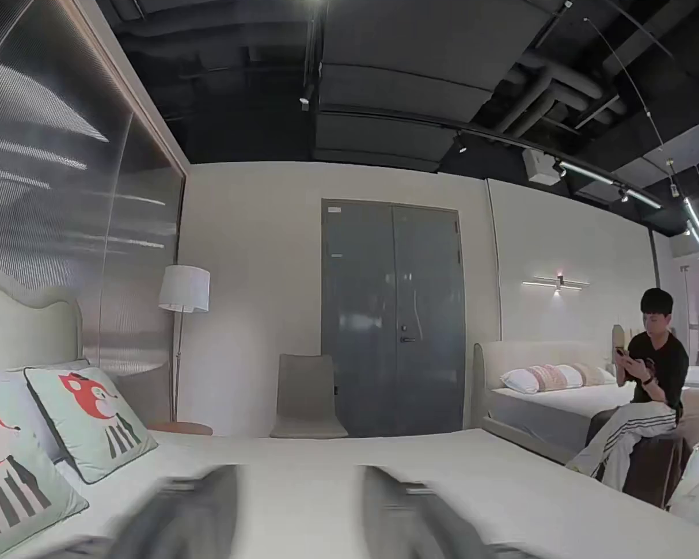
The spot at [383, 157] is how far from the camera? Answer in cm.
326.1
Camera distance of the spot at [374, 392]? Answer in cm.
291.7
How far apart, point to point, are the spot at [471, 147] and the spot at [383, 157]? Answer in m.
1.274
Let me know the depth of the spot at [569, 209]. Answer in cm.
381.3
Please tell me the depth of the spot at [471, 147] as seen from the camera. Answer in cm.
370.6
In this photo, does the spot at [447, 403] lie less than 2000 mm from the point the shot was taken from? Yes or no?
No
